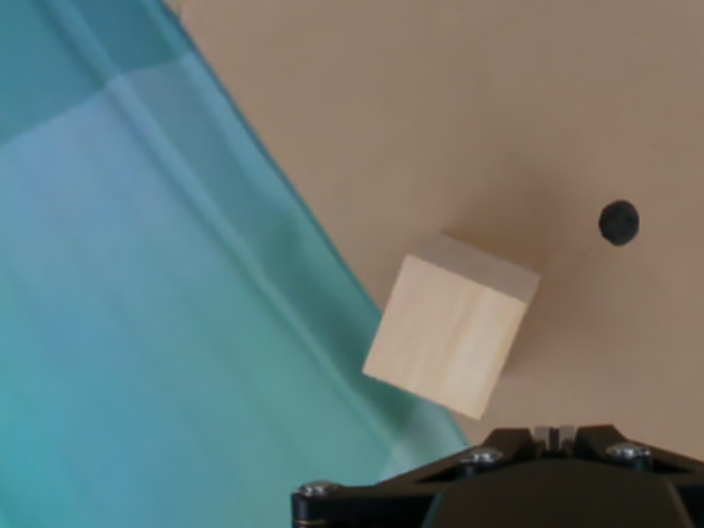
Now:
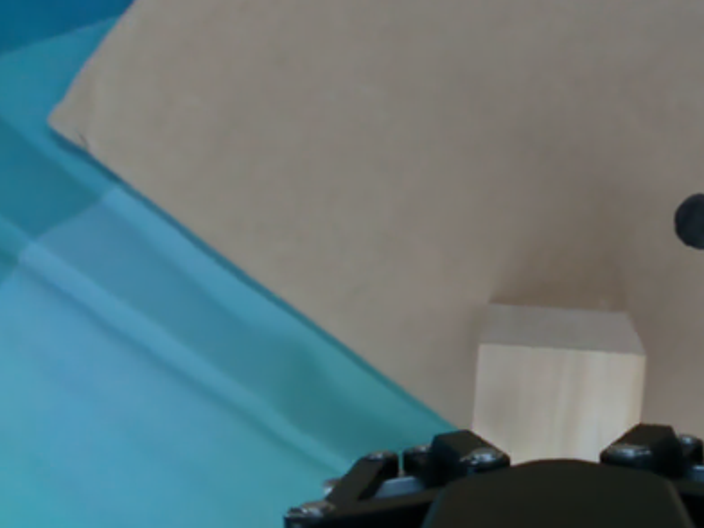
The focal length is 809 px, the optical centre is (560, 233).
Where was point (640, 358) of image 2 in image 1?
[522, 304]
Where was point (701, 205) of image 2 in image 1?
[624, 210]
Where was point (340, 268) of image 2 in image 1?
[335, 168]
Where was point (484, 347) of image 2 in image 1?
[409, 257]
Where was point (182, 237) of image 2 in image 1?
[227, 107]
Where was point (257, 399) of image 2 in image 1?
[245, 247]
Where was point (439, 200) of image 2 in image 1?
[424, 141]
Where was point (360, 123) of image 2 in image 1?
[383, 63]
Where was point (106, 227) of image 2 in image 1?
[176, 81]
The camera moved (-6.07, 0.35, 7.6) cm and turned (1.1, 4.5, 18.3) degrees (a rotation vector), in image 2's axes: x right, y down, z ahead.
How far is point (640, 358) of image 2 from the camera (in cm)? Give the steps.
Match in image 1: (522, 304)
Lens distortion: small
With the camera's turn undone = (522, 304) rotated by (-1.1, -4.5, -18.3) degrees = (486, 338)
Disparity in x = 486 − 640 = -154 px
Pixels from centre = 486 − 560 = -74 px
Depth = (focal length × move right − pixels from centre × move ahead) / disparity = (809 × (-6.07) − (-74) × 7.6) / (-154) = (-4910.63 − (-562.4)) / (-154) = -4348.23 / (-154) = 28.2 cm
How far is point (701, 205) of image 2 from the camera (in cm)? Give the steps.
Match in image 1: (624, 210)
Lens distortion: small
With the camera's turn undone = (624, 210) rotated by (-1.1, -4.5, -18.3) degrees = (553, 217)
Disparity in x = 553 − 701 = -148 px
Pixels from centre = 553 − 560 = -7 px
Depth = (focal length × move right − pixels from centre × move ahead) / disparity = (809 × (-6.07) − (-7) × 7.6) / (-148) = (-4910.63 − (-53.2)) / (-148) = -4857.43 / (-148) = 32.8 cm
